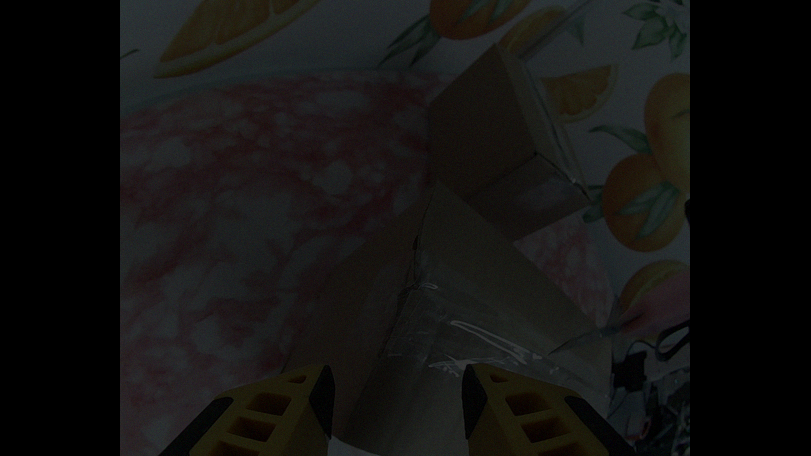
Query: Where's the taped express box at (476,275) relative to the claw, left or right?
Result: Right.
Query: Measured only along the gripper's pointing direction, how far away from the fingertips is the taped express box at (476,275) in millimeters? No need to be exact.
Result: ~61 mm.
